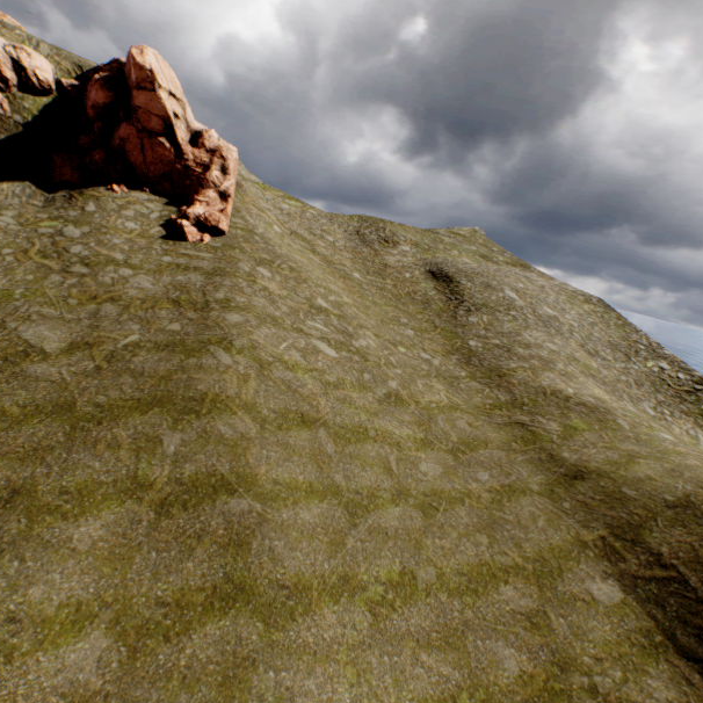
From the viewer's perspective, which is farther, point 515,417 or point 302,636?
point 515,417

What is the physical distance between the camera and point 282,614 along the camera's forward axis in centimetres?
980

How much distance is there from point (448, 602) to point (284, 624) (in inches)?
202

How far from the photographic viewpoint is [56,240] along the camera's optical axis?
19197 mm

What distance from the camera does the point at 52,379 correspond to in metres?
13.5

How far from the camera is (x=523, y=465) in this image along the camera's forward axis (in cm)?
1780

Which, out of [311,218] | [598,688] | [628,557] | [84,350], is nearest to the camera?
[598,688]

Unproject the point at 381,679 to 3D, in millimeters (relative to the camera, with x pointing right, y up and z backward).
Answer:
(749, -8232, -9322)

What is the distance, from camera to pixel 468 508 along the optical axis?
14.8 metres

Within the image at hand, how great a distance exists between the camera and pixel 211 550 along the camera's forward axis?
34.6 feet

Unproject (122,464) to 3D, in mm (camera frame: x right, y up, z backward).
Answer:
(-7119, -3515, -11642)

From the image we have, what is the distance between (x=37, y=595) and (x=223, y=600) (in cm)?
420

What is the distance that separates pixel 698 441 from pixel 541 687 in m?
30.9

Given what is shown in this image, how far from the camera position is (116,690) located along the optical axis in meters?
8.01

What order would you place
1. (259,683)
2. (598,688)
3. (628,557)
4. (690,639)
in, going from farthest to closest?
(628,557) > (690,639) > (598,688) > (259,683)

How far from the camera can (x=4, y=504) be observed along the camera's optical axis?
10180mm

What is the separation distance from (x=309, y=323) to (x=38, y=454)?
12.9 m

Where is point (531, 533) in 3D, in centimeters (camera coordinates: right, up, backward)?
(692, -695, -1413)

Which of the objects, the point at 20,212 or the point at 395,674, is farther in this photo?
the point at 20,212

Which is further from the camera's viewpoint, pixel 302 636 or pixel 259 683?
pixel 302 636

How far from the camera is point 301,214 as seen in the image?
43701 millimetres

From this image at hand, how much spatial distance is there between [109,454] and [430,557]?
11006 mm

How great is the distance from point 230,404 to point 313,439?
139 inches
